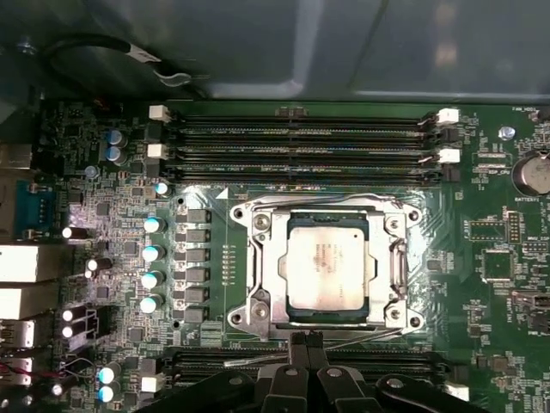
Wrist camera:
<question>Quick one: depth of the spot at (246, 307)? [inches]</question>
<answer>7.1 inches</answer>
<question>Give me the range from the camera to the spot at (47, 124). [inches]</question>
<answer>7.3 inches</answer>
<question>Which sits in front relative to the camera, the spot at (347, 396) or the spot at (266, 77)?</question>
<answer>the spot at (347, 396)</answer>
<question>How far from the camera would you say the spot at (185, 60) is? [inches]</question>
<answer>6.2 inches</answer>
